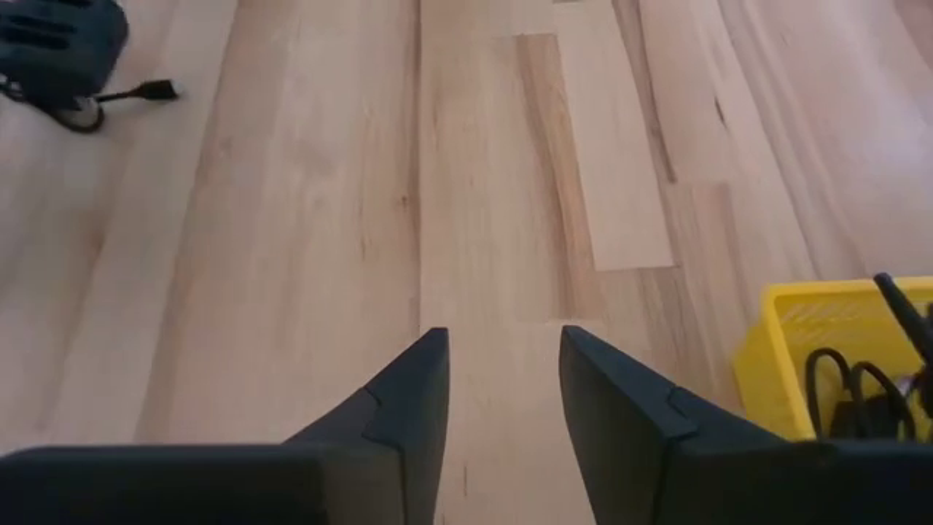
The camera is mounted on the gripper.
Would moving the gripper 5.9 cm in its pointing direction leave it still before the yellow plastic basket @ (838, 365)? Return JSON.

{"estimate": true}

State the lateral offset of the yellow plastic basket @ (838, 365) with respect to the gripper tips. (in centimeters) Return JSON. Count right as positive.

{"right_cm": 16.1}

